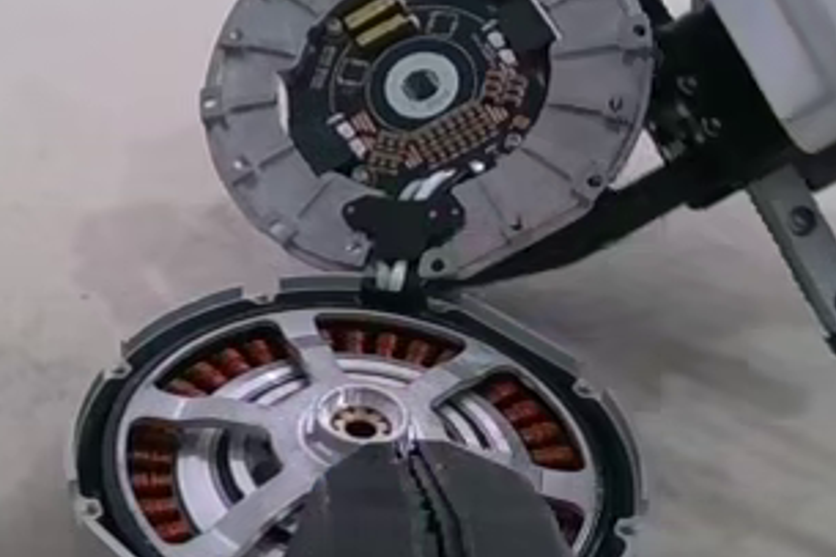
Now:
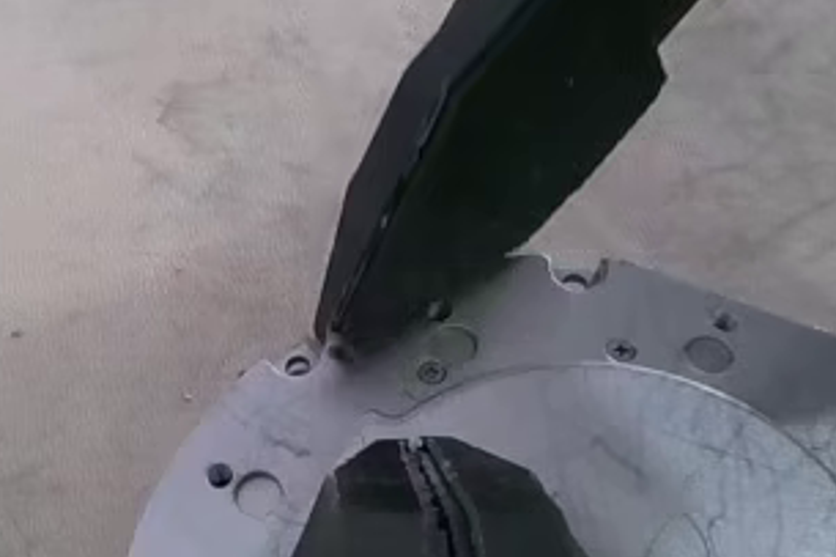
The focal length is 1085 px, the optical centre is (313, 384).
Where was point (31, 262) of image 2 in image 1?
[119, 275]
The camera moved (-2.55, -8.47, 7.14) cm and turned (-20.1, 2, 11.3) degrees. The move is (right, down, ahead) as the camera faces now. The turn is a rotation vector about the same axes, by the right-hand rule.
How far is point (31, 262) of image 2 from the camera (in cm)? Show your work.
Same point in image 1: (119, 275)
Lens distortion: small
Corrected for the turn = (119, 275) rotated by (20.1, -2, -11.3) degrees = (-1, -90)
Disparity in y = -90 − 262 = -352 px
Pixels from centre = -90 − 384 = -474 px
Depth = (focal length × move down − pixels from centre × move ahead) ÷ disparity = (1085 × (-8.47) − (-474) × 7.14) ÷ (-352) = (-9189.95 − (-3384.36)) ÷ (-352) = -5805.59 ÷ (-352) = 16.5 cm
